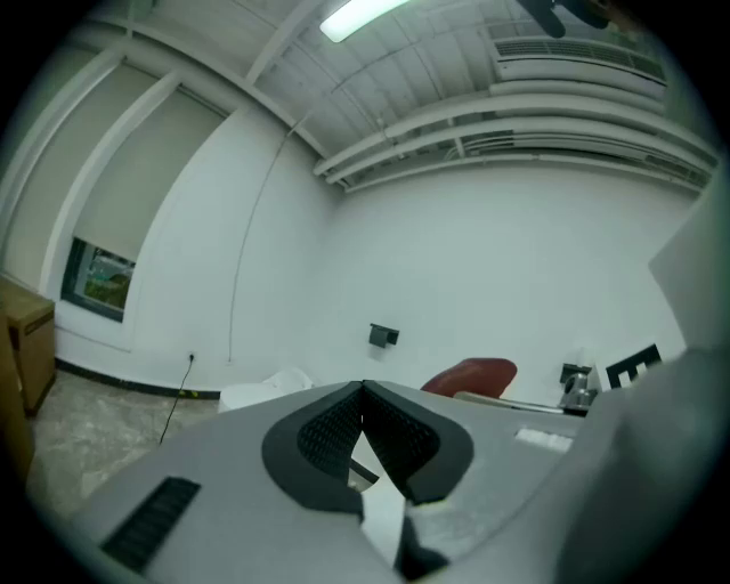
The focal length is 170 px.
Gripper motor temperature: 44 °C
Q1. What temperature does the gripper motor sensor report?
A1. The gripper motor sensor reports 44 °C.

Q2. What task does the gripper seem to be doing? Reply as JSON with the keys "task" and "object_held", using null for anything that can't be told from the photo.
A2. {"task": null, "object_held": null}

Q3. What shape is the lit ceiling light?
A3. It is a long, narrow rectangle that looks slightly curved through the lens.

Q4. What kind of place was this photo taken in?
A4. An indoor room with white walls

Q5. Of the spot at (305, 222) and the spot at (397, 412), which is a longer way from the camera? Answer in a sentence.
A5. Between the spot at (305, 222) and the spot at (397, 412), the greater distance from the camera belongs to the spot at (305, 222).

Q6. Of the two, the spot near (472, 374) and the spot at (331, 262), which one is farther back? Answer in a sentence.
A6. Of the spot near (472, 374) and the spot at (331, 262), the more remote from the camera is the spot at (331, 262).

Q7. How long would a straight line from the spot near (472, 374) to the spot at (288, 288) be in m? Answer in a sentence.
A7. The distance from the spot near (472, 374) to the spot at (288, 288) is 1.8 metres.

